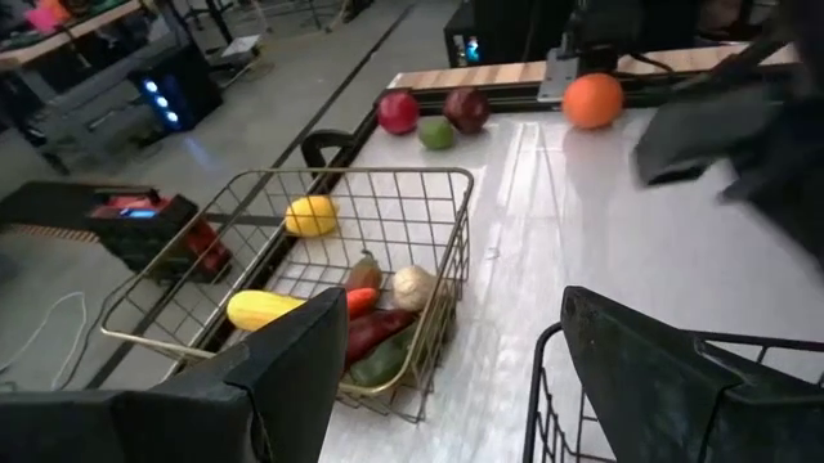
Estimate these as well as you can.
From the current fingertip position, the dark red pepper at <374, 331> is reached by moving 4.8 centimeters to the left, 14.8 centimeters down and 21.7 centimeters forward.
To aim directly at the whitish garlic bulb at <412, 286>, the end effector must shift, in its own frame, down.
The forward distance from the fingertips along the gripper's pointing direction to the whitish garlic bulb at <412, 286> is 26.8 centimeters.
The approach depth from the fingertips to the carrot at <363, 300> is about 25.1 centimeters.
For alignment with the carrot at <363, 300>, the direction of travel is left.
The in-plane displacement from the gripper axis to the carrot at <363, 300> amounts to 6.0 centimeters to the left and 13.6 centimeters down.
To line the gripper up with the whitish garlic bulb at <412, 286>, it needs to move 1.4 centimeters to the left.
